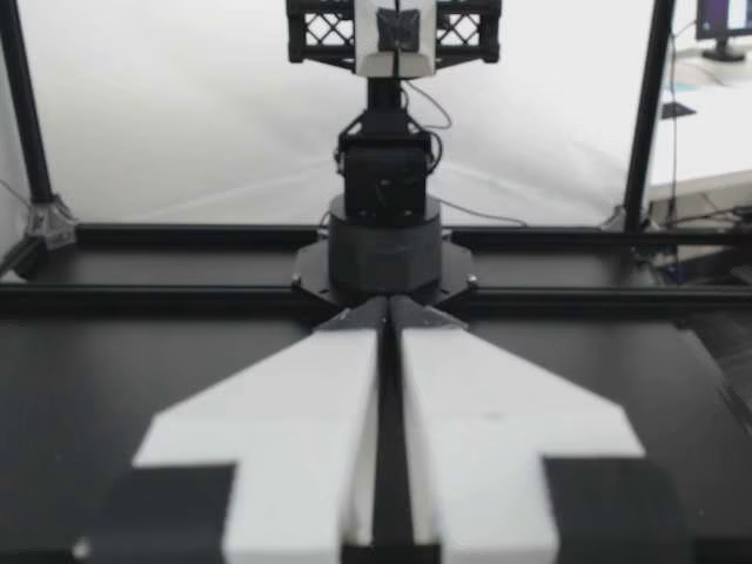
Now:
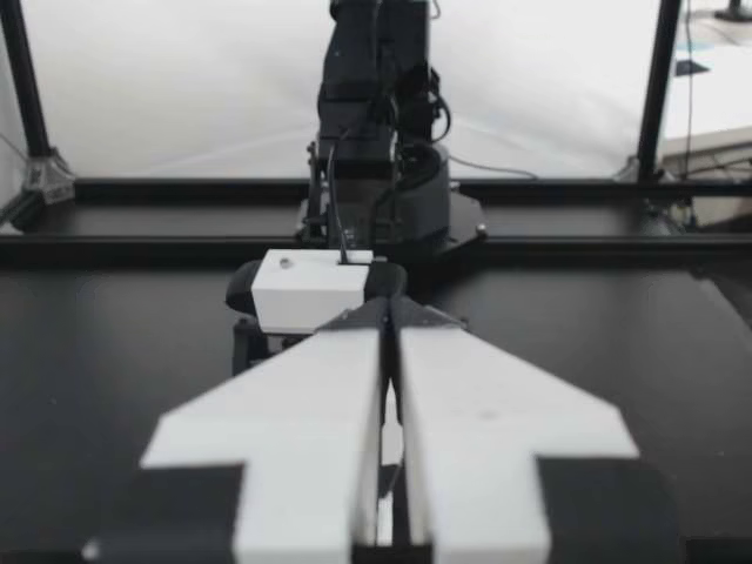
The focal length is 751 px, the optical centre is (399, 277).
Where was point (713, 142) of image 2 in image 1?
[701, 187]
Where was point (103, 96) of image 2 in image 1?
[106, 144]
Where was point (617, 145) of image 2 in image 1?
[605, 194]
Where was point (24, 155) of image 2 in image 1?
[27, 202]
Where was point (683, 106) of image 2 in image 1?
[667, 150]
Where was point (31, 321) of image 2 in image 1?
[34, 372]
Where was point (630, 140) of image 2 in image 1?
[617, 190]
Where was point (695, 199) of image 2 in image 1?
[679, 247]
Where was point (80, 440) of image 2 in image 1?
[84, 495]
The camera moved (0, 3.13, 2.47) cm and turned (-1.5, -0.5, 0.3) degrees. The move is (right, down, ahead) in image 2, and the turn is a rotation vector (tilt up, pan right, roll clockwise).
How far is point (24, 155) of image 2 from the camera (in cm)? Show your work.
In image 1: (27, 202)
Lens distortion: small
Corrected for the turn = (27, 202) rotated by (1.5, 0.5, -0.3) degrees = (34, 184)
Disparity in y = 184 − 155 = 29 px
Pixels from centre = 184 − 277 = -93 px
Depth = (focal length × move down − pixels from centre × move ahead) ÷ disparity = (751 × 3.13 − (-93) × 2.47) ÷ 29 = (2350.63 − (-229.71)) ÷ 29 = 2580.34 ÷ 29 = 89.0 cm
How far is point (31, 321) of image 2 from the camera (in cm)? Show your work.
In image 1: (34, 372)
Lens distortion: small
Corrected for the turn = (34, 372) rotated by (1.5, 0.5, -0.3) degrees = (44, 354)
Disparity in y = 354 − 321 = 33 px
Pixels from centre = 354 − 277 = 77 px
Depth = (focal length × move down − pixels from centre × move ahead) ÷ disparity = (751 × 3.13 − 77 × 2.47) ÷ 33 = (2350.63 − 190.19) ÷ 33 = 2160.44 ÷ 33 = 65.5 cm
